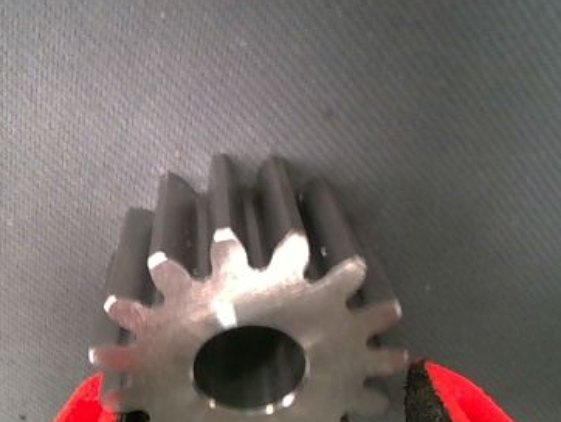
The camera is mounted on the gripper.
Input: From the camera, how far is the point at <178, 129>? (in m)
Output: Around 0.088 m.
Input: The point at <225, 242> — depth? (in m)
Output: 0.068 m or so.
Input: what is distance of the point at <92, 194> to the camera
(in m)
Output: I'd say 0.090 m.
